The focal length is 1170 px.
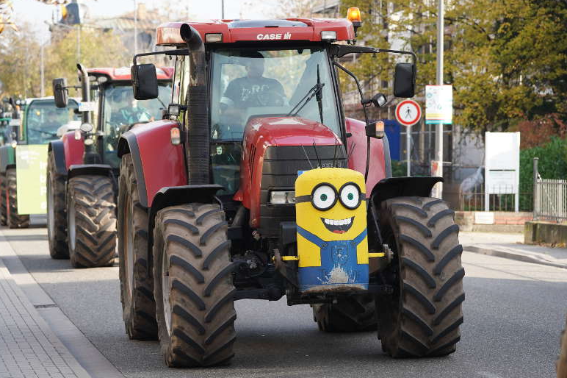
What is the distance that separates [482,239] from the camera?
23.8 metres

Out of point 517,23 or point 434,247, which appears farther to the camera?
point 517,23

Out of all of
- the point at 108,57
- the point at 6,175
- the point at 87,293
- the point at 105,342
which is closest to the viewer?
the point at 105,342

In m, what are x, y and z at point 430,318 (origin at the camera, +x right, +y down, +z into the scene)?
(1.08, 0.95, 8.64)

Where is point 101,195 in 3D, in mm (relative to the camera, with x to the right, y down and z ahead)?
(-2605, 100, 16835)

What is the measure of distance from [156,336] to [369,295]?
203 centimetres

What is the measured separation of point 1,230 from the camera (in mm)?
25826

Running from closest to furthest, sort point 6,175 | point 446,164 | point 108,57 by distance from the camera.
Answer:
1. point 6,175
2. point 446,164
3. point 108,57

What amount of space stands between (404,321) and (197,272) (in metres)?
1.59

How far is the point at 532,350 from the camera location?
9656 millimetres

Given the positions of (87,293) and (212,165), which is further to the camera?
(87,293)

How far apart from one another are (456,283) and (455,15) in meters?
28.4

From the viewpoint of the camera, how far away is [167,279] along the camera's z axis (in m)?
8.82

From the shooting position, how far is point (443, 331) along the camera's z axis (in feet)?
28.5

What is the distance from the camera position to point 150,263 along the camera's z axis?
9908mm

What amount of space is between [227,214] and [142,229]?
940mm

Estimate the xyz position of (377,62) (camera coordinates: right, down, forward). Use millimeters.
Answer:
(3026, -4039, 37658)

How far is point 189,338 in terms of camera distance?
841cm

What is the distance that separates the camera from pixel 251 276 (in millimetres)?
9046

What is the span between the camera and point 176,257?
27.5ft

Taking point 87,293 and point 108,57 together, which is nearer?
point 87,293

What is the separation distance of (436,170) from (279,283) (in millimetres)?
17530

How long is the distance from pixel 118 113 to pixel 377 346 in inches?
393
